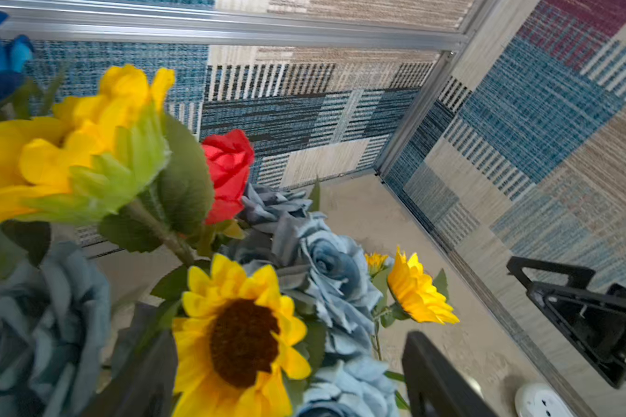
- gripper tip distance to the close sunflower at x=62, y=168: 9.3 centimetres
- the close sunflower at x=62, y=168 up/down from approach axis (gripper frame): up 4.2 centimetres
